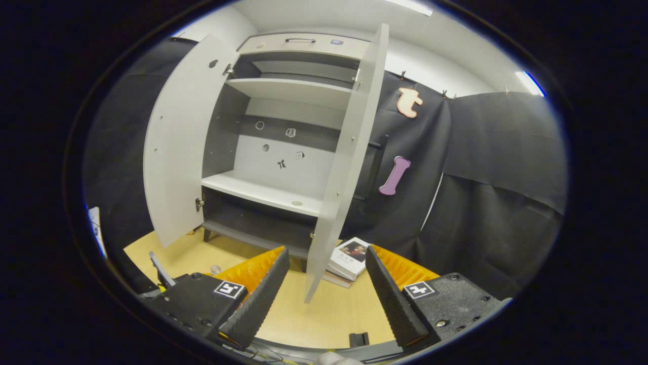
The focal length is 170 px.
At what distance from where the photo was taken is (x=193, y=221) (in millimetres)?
456

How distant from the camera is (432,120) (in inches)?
35.66

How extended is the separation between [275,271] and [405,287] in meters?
0.09

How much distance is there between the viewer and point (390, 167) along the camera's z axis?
1.01 metres

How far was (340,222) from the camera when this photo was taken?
0.752 feet

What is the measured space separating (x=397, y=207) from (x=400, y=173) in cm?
27.9

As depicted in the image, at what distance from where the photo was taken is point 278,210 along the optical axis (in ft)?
2.83

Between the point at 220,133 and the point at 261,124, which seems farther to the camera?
the point at 261,124

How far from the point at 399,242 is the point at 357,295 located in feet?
2.44

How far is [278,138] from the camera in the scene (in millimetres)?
730

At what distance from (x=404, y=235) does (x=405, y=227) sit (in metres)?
0.08

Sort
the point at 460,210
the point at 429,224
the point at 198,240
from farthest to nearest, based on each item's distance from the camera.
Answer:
the point at 429,224
the point at 460,210
the point at 198,240

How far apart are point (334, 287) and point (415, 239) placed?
34.59 inches

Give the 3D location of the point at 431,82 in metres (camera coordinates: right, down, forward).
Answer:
(0.859, -0.950, 0.832)

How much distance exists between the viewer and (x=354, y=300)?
0.51 meters

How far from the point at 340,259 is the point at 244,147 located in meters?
0.76

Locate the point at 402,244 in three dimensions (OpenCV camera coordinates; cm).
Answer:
(63.0, 53.6, 113.4)

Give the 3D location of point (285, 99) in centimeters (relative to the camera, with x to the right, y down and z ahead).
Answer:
(-18.1, -45.2, 63.4)

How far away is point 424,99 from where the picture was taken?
87.5 centimetres

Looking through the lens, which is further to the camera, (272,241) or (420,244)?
(420,244)

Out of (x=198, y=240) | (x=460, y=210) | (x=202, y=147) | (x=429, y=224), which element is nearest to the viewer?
(x=202, y=147)

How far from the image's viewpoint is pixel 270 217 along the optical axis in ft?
2.70

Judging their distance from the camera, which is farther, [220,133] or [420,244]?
[420,244]
